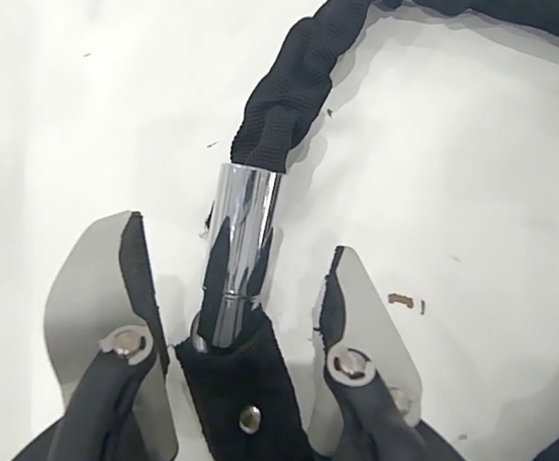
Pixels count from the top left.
Measure the chrome cylinder located at 244,210 to pixel 341,276, straight line. No need to be exact. Use a full sentence. -> The Euclidean distance from the chrome cylinder located at 244,210 to pixel 341,276 measures 3 cm.
how much behind pixel 356,433 is pixel 194,417
No need to be exact. Use a full sentence. -> In this image, pixel 194,417 is behind pixel 356,433 by roughly 5 cm.
please estimate depth for the chrome cylinder located at 244,210
No need to be exact. Use a full sentence. -> The camera depth at the chrome cylinder located at 244,210 is 12 cm.
Report the depth value at pixel 252,304. No need to be exact. Use a full sentence. -> The photo places pixel 252,304 at a depth of 12 cm.
In this picture, how far from the camera is pixel 341,276? No need to be exact. Use a full sentence. -> The distance between the lens and pixel 341,276 is 12 cm.
What's the camera depth reading for pixel 178,214? No need to be exact. Use a full sentence. -> Pixel 178,214 sits 16 cm from the camera.
Please give distance of pixel 194,417 from pixel 178,214. No need to be exact. Use a full sentence. -> The distance from pixel 194,417 to pixel 178,214 is 7 cm.
Less than 7.1 cm between the lens and pixel 288,203? -> nope
